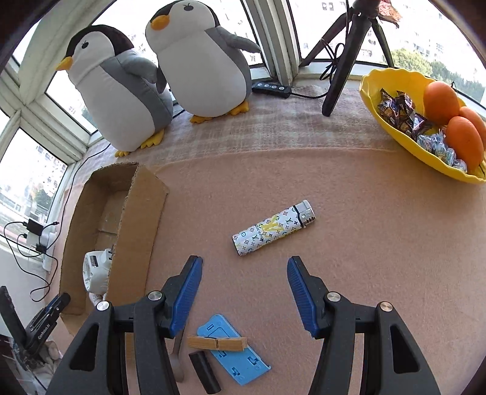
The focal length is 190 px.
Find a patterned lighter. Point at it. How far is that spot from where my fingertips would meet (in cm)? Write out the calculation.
Where the fingertips would meet: pixel (245, 263), depth ≈ 12.9 cm
Patterned lighter: pixel (273, 228), depth ≈ 17.1 cm
Ahead = object depth - fingertip depth = 17.1 - 12.9 = 4.2 cm
Right of the fingertips ≈ 2.6 cm
Down from the fingertips ≈ -2.1 cm
Straight-line distance = √(ahead² + right² + down²) = √(4.2² + 2.6² + (-2.1)²) = 5.4 cm
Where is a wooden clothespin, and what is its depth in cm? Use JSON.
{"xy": [217, 343], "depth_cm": 13.8}
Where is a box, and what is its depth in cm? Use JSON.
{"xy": [100, 231], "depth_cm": 26.2}
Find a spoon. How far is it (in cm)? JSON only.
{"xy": [178, 362], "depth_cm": 14.7}
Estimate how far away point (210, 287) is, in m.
0.178
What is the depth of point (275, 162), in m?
0.211
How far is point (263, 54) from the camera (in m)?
0.236
